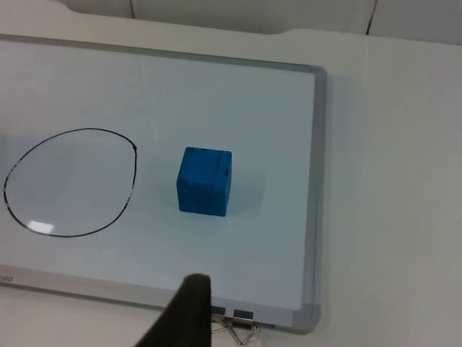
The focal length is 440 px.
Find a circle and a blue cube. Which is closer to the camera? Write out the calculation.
Circle: at (69, 187), depth ≈ 49.5 cm
Blue cube: at (204, 175), depth ≈ 43.8 cm
Comparison: 43.8 < 49.5
Closer: blue cube
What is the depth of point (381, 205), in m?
0.49
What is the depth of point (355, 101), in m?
0.60
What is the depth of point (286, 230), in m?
0.46
